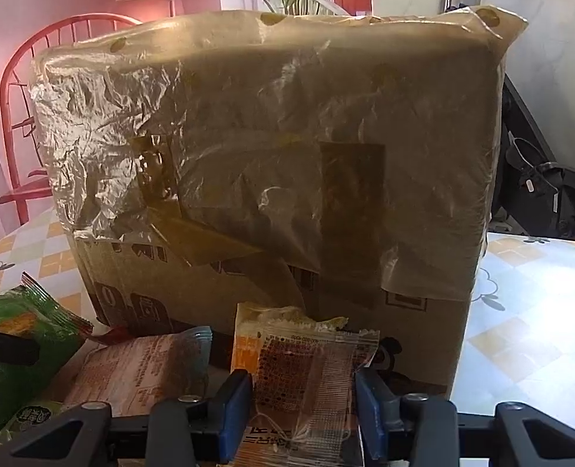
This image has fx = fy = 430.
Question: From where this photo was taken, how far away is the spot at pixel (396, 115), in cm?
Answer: ~16.5 centimeters

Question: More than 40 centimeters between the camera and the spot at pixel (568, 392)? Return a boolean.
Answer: false

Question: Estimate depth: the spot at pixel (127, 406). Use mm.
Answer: ~204 millimeters

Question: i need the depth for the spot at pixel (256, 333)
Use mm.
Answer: ~197 millimeters

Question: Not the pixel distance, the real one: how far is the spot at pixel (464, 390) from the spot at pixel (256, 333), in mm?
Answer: ~152 millimeters

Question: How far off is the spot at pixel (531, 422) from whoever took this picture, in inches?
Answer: ~2.9 inches

